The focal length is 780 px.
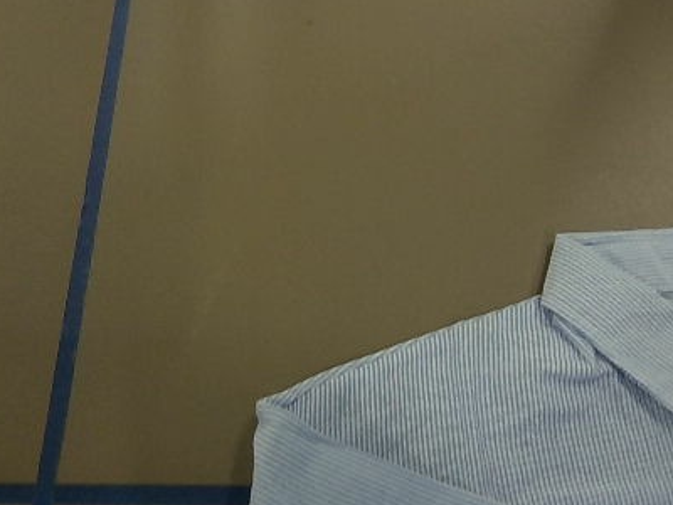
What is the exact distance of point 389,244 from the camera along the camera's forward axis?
41.6 cm

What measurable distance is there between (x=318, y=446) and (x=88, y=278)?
0.500ft

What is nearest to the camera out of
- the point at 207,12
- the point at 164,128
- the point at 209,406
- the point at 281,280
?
the point at 209,406

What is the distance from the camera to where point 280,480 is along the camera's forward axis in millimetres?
361

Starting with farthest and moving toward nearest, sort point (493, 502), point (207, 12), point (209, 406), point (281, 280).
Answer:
point (207, 12), point (281, 280), point (209, 406), point (493, 502)

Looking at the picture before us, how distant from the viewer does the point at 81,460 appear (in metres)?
0.372

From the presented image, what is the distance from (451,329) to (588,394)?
7.2 centimetres

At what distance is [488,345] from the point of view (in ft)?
1.274

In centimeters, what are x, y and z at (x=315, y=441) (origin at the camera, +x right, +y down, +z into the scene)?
(-1.0, 8.9, 37.0)

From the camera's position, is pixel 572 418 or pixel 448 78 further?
pixel 448 78

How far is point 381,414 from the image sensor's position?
375 mm

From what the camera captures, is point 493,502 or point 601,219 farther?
point 601,219

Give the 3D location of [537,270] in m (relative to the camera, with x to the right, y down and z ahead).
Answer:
(0.105, 0.009, 0.406)

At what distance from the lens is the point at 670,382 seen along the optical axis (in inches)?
14.83

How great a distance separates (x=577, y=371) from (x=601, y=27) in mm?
221

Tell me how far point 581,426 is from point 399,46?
247 millimetres

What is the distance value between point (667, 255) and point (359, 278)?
16.2cm

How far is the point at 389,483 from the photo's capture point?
360 mm

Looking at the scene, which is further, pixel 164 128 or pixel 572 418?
pixel 164 128

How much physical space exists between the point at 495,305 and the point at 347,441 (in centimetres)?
10.3

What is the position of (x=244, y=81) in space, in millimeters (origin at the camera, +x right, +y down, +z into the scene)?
(-55, -102, 469)

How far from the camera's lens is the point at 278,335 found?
1.300ft

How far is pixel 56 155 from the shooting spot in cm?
45.1
